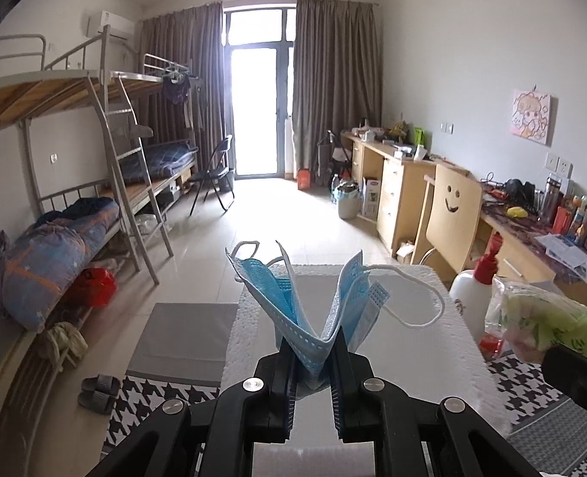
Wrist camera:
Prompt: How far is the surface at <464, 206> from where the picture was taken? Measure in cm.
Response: 93.3

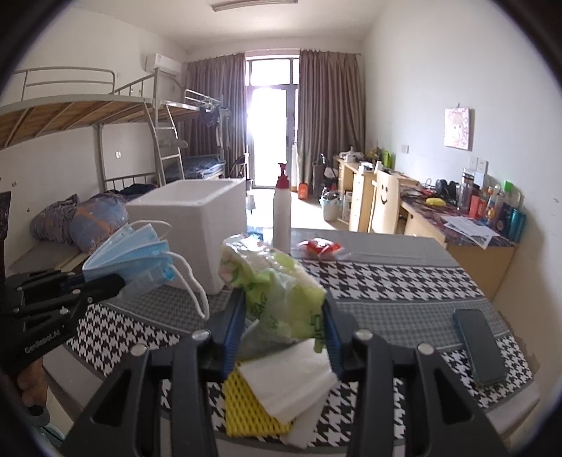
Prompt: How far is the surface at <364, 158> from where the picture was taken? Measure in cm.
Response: 268.0

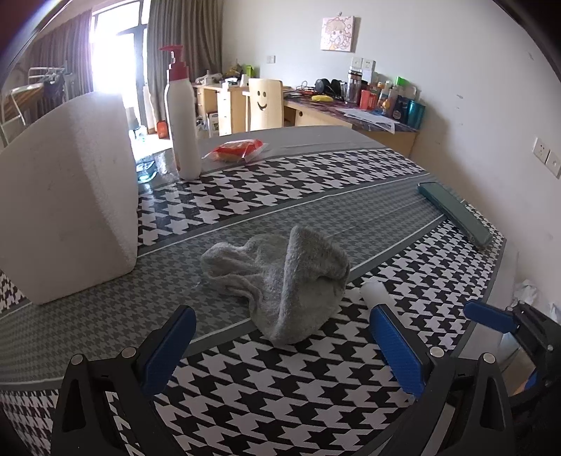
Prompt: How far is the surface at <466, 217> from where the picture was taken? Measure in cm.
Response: 26.0

